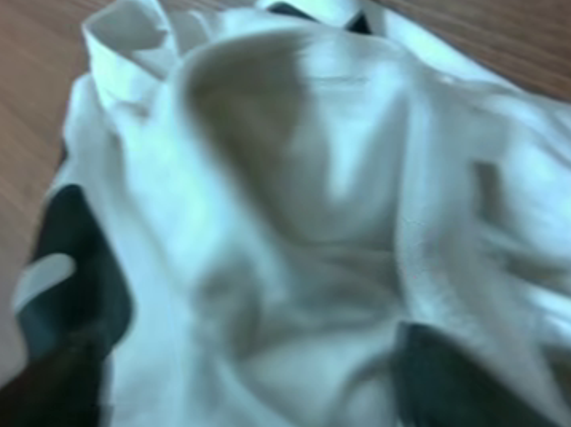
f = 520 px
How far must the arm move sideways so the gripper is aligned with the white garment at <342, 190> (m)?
Right: 0.019m.
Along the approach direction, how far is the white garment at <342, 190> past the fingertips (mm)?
~42mm.
